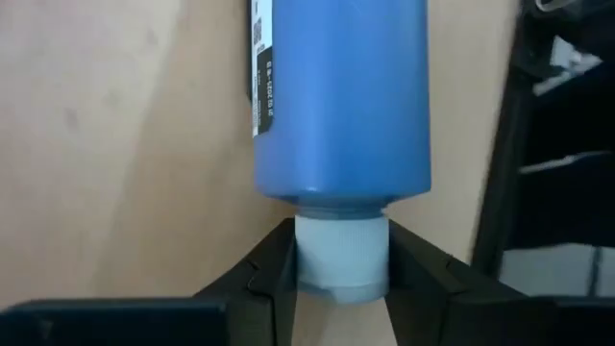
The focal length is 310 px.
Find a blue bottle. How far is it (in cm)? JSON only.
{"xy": [340, 85], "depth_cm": 7.2}
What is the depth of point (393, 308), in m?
0.088
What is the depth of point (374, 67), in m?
0.073
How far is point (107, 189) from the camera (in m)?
0.091
